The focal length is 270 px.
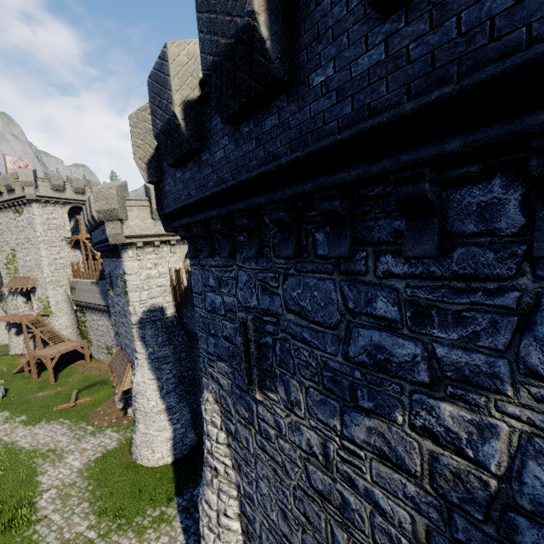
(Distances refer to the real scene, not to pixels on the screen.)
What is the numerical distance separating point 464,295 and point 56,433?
2875 centimetres

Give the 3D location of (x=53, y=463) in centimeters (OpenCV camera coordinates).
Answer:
(-1438, 1264, 1794)

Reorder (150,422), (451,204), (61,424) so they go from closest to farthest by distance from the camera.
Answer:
(451,204), (150,422), (61,424)

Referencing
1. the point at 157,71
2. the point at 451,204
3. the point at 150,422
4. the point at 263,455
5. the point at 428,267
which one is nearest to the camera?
the point at 451,204

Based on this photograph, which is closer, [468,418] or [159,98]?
[468,418]

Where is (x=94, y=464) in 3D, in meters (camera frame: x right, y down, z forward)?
(-11.45, 12.44, 17.58)

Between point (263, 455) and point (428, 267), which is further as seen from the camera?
point (263, 455)

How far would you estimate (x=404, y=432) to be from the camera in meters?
3.30

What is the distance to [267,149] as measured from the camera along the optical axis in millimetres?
3834

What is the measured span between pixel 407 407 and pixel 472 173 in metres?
2.62

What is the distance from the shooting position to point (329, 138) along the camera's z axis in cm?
293

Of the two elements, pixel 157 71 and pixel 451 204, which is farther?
pixel 157 71

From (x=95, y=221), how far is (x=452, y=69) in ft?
64.0

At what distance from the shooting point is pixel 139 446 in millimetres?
17125

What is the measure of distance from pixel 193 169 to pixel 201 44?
2.31 metres

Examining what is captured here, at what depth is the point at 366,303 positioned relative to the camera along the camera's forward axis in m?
3.47

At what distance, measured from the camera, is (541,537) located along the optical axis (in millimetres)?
2400

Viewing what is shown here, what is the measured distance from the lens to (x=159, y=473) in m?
16.5

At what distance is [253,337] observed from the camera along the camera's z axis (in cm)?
556

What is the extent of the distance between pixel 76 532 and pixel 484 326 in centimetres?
2003

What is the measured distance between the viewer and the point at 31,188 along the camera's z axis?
31.3 meters

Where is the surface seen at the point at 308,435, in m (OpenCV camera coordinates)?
(0.63, 2.86, 4.75)

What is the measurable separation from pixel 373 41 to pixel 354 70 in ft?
0.84
